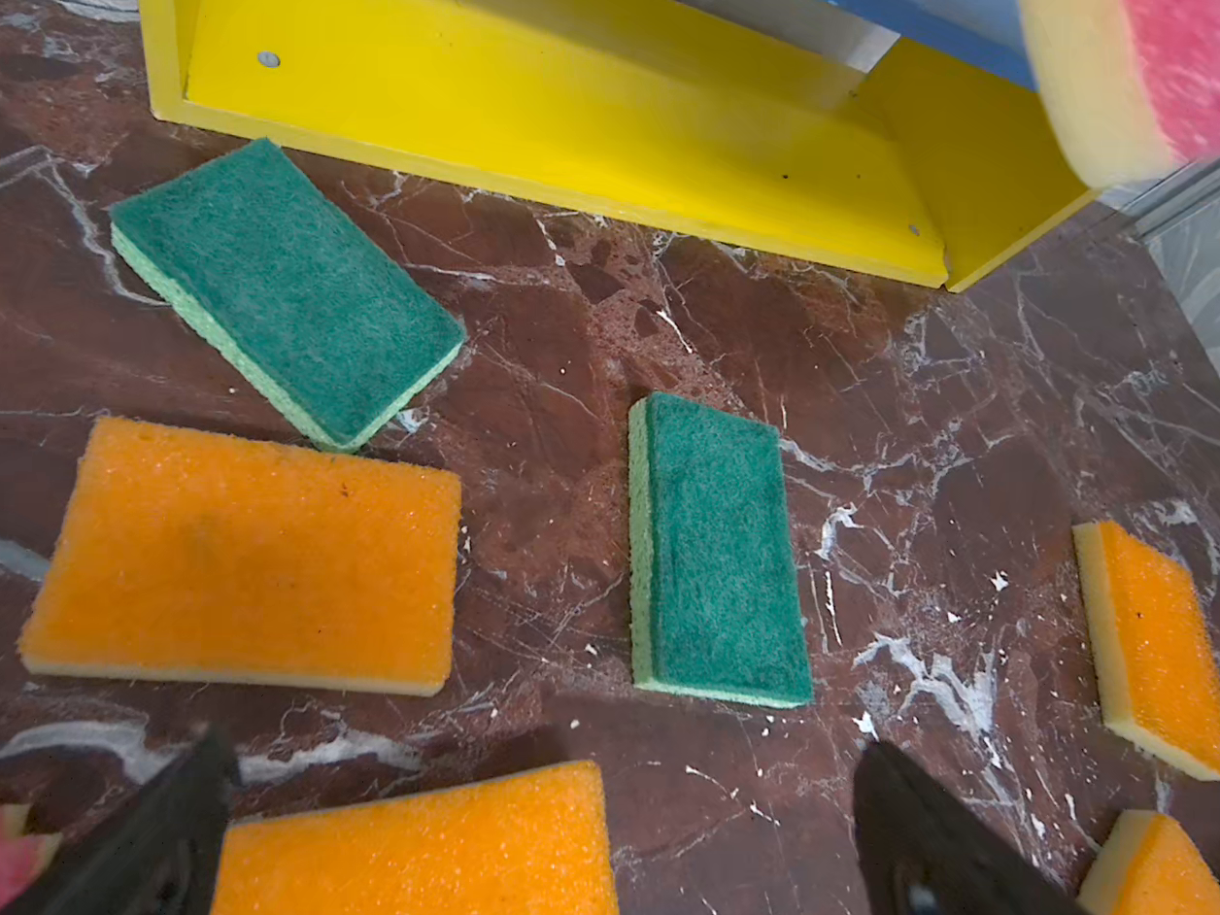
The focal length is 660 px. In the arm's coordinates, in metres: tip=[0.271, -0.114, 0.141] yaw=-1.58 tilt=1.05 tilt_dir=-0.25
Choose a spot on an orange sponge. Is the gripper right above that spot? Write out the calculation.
Orange sponge: at (419, 889)
Going straight down, the gripper lands at: (371, 808)
Error right in the image ≈ 0.015 m
Error up in the image ≈ -0.019 m
Image right, in the arm's axes = (cos(yaw), sin(yaw)) = (cos(-1.58), sin(-1.58)) = (-0.009, -1.000)
Image up, in the arm's axes = (-sin(yaw), cos(yaw)) = (1.000, -0.009)
Move = error right * image right + error up * image up = 0.015 * (-0.009, -1.000) + (-0.019) * (1.000, -0.009) = (-0.019, -0.015) m
New position = tip + move = (0.271, -0.114) + (-0.019, -0.015) = (0.252, -0.129) m
Length of the move = sqrt((-0.019)^2 + (-0.015)^2) = 0.024 m
Lined up (within 0.02 m)? 0.024 >= 0.02, so no
